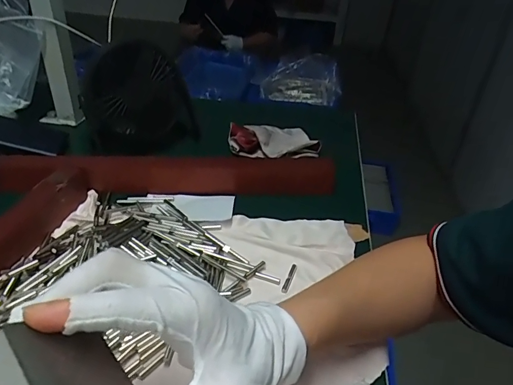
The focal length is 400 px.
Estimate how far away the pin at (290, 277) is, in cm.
37.7
